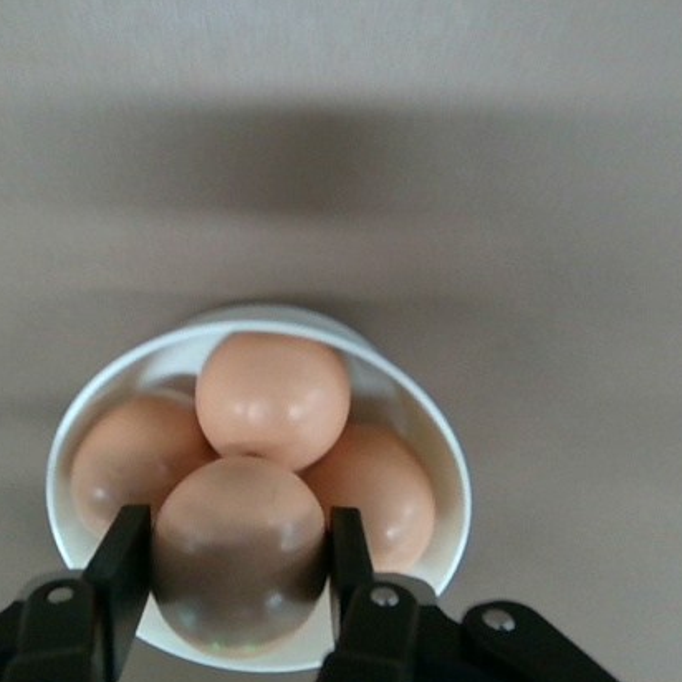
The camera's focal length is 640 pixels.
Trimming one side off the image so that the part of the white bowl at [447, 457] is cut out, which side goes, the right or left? Right.
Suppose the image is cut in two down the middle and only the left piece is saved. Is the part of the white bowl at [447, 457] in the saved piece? No.
